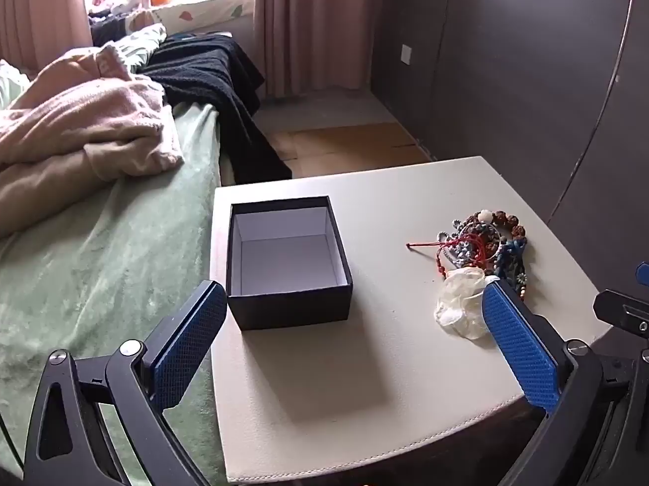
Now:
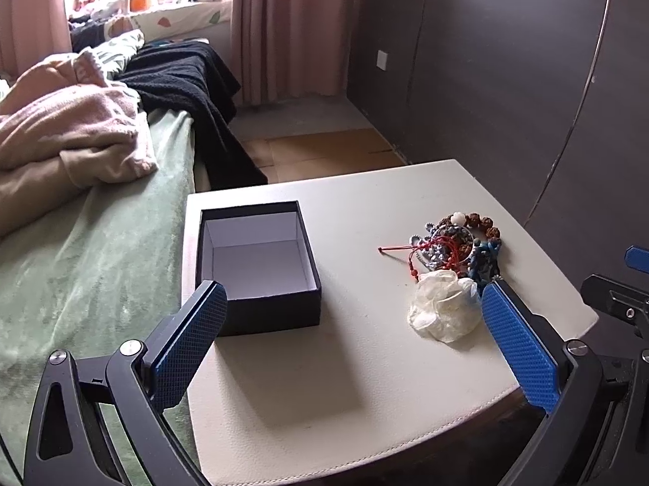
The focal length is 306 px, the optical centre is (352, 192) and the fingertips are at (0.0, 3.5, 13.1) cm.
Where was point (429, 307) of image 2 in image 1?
[455, 304]
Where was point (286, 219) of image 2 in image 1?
[316, 214]
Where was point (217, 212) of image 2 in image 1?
[247, 206]
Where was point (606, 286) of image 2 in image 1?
[619, 300]
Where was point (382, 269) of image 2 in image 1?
[410, 265]
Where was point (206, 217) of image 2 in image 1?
[236, 211]
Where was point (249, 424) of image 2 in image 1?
[275, 417]
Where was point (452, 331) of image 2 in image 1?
[477, 328]
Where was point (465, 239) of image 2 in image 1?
[491, 237]
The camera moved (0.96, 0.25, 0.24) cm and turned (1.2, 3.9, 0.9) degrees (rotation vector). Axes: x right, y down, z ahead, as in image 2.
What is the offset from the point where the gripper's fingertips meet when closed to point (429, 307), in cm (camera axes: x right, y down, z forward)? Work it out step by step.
Same point in image 1: (455, 304)
Lens distortion: too large to triangulate
Estimated depth ≈ 27.5 cm
Right of the camera ≈ 7.5 cm
Down from the camera ≈ 11.1 cm
Offset = (right, down, depth) - fingertips = (7.5, 11.1, 27.5) - (0.0, 3.5, 13.1) = (7.5, 7.6, 14.4) cm
Between the fingers? no
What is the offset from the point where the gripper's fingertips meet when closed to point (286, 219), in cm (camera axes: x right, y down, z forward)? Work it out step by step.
Same point in image 1: (316, 214)
Lens distortion: small
Corrected for the turn = (316, 214) rotated by (-1.2, -3.9, -0.9) degrees = (295, 221)
Disparity in x = 295 - 286 = 9 px, too small to triangulate
Estimated depth ≈ 31.7 cm
Right of the camera = (x - centre x) · depth / focal length = (286 - 352) · 31.7 / 306 = -6.8 cm
Down from the camera = (y - centre y) · depth / focal length = (219 - 192) · 31.7 / 306 = 2.8 cm
Offset = (right, down, depth) - fingertips = (-6.8, 2.8, 31.7) - (0.0, 3.5, 13.1) = (-6.8, -0.7, 18.6) cm
Between the fingers? no
